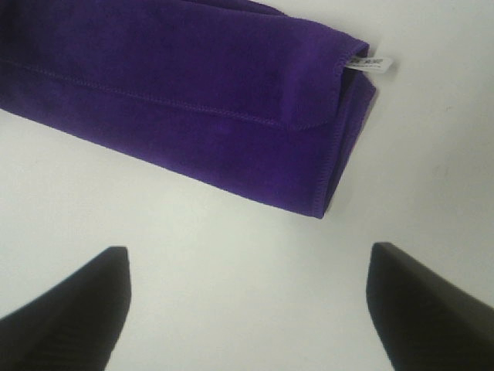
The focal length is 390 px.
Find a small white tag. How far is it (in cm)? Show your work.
Pixel: (378, 65)
Opposite edges: (347, 63), (389, 65)
Apparent size = sqrt((389 - 347)^2 + (65 - 63)^2) = 42 px
Physical size: about 2.9 cm
Depth = focal length * physical size / apparent size = 390 * 2.9 / 42 = 26.9 cm
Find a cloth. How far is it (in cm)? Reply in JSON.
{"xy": [232, 94], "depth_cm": 26.3}
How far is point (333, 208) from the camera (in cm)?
27.4
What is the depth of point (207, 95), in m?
0.267
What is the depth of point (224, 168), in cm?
27.3
